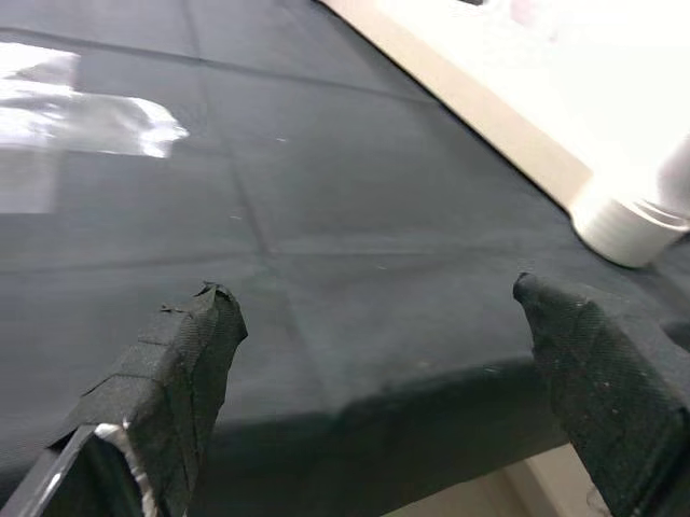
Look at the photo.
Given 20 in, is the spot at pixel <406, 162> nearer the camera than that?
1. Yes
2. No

1. Yes

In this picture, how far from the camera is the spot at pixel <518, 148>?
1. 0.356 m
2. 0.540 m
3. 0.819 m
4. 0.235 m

1. 0.356 m

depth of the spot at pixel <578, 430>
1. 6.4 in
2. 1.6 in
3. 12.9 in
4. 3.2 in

4. 3.2 in

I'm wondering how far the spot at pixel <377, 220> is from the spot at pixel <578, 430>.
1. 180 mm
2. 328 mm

1. 180 mm

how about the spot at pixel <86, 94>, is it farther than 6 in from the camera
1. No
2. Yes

2. Yes

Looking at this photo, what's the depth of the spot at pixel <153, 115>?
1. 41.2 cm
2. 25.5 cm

2. 25.5 cm

